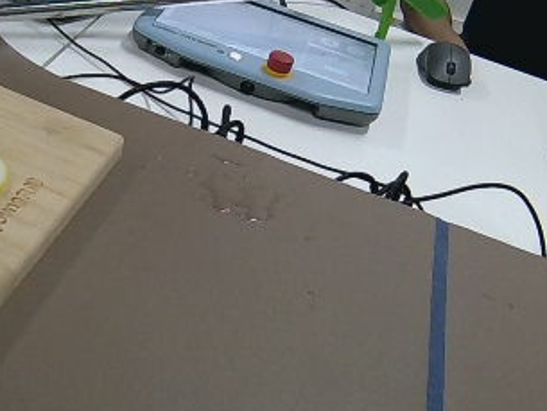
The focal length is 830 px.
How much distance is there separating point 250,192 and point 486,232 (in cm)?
36.2

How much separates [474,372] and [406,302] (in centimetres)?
6.1

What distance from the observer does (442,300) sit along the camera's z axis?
1.821 ft

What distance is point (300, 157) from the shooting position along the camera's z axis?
2.810 ft

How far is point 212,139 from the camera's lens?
62.6 centimetres

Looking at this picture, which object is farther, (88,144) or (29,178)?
(88,144)

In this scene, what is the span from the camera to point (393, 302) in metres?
0.536

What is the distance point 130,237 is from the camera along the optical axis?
500mm

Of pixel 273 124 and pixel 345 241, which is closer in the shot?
pixel 345 241

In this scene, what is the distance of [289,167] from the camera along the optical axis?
0.628 meters

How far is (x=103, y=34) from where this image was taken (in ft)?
3.101

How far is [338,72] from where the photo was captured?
0.990 meters

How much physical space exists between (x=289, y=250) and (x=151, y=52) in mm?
466

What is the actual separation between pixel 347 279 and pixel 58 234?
186mm

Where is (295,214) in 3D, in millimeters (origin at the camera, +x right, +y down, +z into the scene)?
(15, 6, 582)

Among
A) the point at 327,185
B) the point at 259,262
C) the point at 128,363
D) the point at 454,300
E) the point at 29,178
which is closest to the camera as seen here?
the point at 128,363

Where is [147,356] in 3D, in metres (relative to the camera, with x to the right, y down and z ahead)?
(-0.065, 0.079, 0.427)

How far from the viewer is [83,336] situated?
0.422 metres

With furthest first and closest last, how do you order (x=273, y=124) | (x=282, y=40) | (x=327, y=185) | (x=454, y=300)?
(x=282, y=40)
(x=273, y=124)
(x=327, y=185)
(x=454, y=300)

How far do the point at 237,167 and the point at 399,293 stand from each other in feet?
0.486

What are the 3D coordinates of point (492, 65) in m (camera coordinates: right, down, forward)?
(0.319, -0.206, 1.266)

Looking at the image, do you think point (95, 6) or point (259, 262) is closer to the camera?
point (259, 262)

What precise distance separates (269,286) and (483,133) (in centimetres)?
62.0
